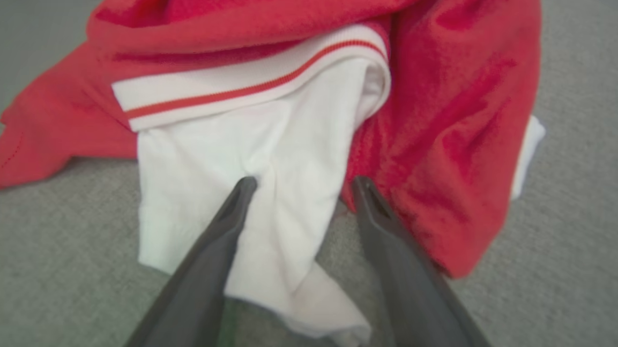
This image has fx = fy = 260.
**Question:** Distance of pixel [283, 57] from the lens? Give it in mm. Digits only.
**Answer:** 102

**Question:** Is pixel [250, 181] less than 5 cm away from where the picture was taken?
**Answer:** No

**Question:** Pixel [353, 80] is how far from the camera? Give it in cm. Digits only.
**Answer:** 9.2

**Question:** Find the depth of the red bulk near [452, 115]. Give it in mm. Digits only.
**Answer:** 83

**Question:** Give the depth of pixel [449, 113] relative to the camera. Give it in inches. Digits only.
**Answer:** 3.3

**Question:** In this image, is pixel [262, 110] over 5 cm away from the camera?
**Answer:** Yes

